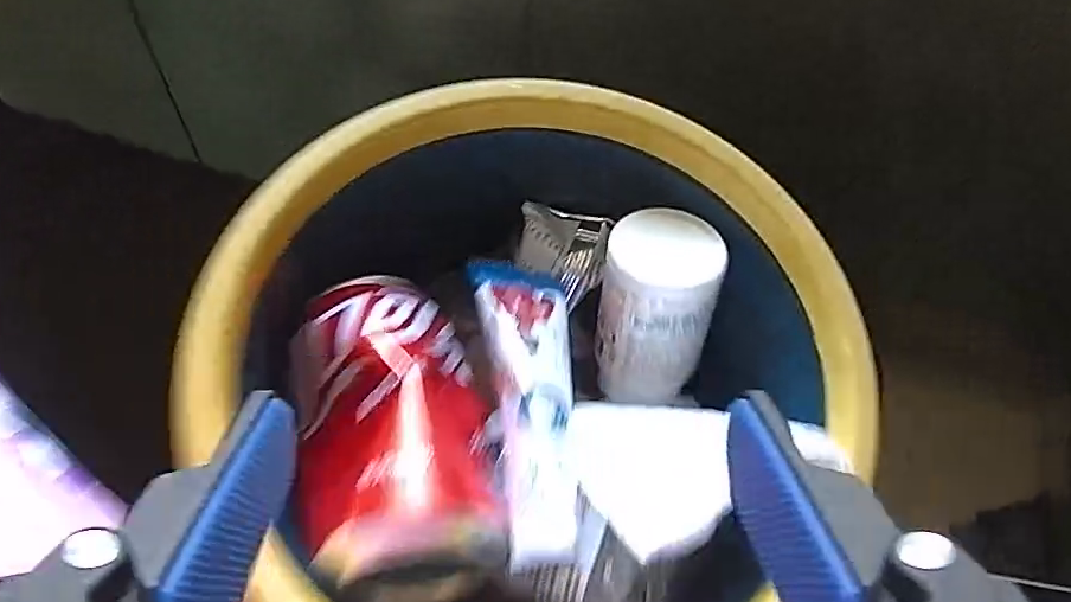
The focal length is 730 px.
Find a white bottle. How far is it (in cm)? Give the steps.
Position in the image: (656, 316)
Opposite edges: (600, 297), (711, 318)
Size in the image = sqrt((711 - 600)^2 + (318 - 297)^2) = 113 px
Physical size: about 4.5 cm
Distance from the camera = focal length * physical size / size in the image = 730 * 4.5 / 113 = 29.1 cm
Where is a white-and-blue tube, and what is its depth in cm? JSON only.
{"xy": [532, 394], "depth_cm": 24.0}
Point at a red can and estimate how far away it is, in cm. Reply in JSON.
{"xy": [390, 429], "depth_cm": 21.6}
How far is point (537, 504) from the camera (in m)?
0.230
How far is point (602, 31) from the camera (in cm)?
54.4
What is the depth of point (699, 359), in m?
0.314
